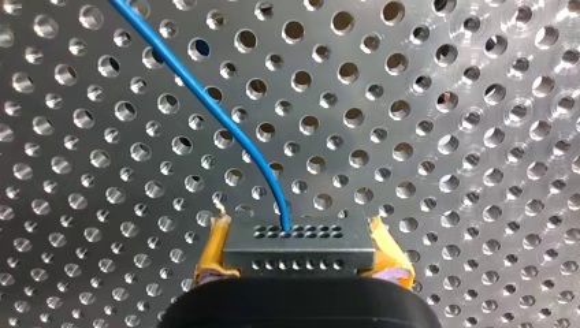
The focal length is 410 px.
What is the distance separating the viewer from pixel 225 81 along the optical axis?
0.587 ft

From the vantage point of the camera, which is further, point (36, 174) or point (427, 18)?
point (36, 174)

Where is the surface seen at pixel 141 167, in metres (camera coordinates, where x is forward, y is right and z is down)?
(0.198, -0.072, -0.004)

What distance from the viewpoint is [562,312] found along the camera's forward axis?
0.754 feet

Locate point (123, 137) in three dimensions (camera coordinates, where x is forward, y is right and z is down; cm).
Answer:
(19.1, -7.8, -1.8)

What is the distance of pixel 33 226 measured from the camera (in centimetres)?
21.6

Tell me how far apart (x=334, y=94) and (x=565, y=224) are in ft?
0.440

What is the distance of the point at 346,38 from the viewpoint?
17.0cm

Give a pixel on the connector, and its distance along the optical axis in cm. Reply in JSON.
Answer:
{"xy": [297, 249], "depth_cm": 11.2}

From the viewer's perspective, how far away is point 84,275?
22.7 cm

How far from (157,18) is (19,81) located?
0.071 metres

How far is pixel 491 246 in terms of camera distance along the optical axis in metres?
0.215

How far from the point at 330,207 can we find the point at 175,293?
4.00 inches

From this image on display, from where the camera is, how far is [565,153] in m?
0.189

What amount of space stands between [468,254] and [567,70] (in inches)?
3.86

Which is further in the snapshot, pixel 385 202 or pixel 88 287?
pixel 88 287

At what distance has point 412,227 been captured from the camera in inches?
8.28

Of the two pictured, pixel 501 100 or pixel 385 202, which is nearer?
pixel 501 100
